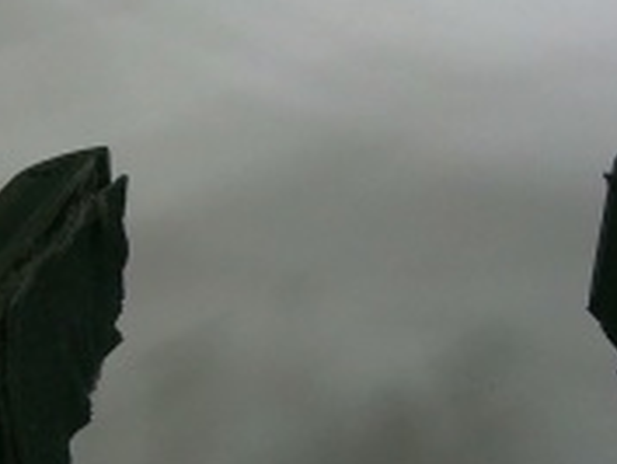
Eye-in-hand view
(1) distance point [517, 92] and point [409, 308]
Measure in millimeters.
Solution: 109 mm.
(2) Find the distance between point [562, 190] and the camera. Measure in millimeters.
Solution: 242 mm.
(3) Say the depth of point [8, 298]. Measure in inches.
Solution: 2.8 in.
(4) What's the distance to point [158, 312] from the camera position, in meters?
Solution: 0.203 m.
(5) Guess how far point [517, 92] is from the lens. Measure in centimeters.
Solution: 27.5 cm.
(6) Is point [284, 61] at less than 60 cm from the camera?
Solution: Yes.
